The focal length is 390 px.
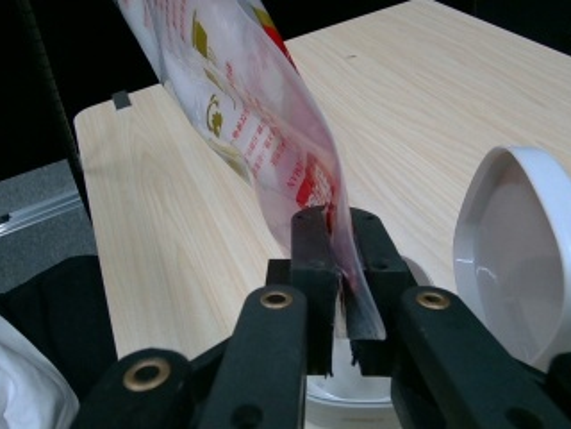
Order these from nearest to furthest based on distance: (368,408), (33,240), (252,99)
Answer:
(252,99) < (368,408) < (33,240)

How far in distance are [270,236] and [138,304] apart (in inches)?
4.77

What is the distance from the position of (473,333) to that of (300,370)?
0.029 m

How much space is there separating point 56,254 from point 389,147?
3.695 ft

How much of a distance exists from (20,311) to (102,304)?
0.076 meters

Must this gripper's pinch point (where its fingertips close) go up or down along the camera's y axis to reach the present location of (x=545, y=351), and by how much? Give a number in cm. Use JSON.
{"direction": "down", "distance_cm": 2.8}

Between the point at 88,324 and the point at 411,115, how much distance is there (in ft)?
1.332

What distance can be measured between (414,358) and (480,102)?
1.472 ft

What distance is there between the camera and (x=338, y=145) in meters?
0.417

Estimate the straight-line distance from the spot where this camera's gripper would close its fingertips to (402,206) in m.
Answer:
0.253

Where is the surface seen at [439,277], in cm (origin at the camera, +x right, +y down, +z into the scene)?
(11.9, 4.9, 29.4)

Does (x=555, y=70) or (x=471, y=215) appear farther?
(x=555, y=70)

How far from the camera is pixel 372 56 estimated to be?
21.09 inches

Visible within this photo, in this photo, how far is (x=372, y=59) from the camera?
0.528 meters

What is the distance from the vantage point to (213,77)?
14.7 cm

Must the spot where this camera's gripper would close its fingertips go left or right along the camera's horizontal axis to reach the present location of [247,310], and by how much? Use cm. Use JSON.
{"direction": "left", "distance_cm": 2.0}

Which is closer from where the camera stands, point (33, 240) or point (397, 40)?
point (397, 40)

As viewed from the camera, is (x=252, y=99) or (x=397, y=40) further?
(x=397, y=40)

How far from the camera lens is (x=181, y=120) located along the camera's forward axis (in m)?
0.486

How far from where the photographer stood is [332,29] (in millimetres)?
608

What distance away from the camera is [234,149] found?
16.5cm

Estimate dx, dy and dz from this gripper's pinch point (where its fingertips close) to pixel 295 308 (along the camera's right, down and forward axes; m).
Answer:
(-0.011, 0.010, -0.043)

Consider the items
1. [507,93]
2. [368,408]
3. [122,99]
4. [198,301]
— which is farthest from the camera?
[122,99]

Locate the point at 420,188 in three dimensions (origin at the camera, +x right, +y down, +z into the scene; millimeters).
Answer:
(126, -24, 358)

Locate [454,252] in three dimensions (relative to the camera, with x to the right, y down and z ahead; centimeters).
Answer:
(7.8, 1.8, 17.5)

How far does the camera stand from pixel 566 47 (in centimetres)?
133.6

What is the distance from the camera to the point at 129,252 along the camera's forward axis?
0.354 m
